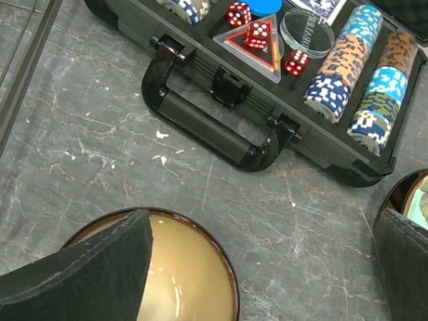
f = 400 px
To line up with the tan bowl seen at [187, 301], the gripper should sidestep left.
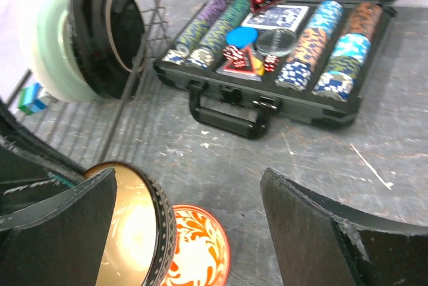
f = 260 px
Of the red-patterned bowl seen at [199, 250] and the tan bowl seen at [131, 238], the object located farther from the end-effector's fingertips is the red-patterned bowl.
